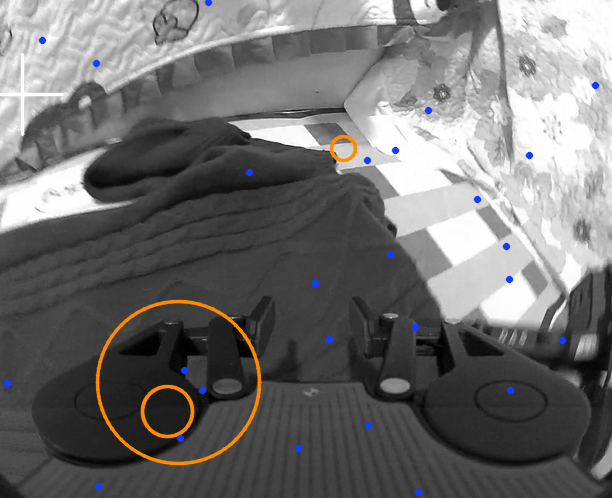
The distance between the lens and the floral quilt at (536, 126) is forty-one centimetres.
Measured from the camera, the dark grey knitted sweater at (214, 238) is thirty centimetres away.
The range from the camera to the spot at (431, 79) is forty-nine centimetres.
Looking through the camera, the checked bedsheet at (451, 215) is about forty-two centimetres away.
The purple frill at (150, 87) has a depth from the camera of thirty-four centimetres.
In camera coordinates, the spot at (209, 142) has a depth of thirty-five centimetres.
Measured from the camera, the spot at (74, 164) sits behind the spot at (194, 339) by twenty-seven centimetres.
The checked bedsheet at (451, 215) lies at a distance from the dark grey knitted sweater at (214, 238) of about thirty-six centimetres.
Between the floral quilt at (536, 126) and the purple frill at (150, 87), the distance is sixty-nine centimetres.
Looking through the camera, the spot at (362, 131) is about fifty-one centimetres away.
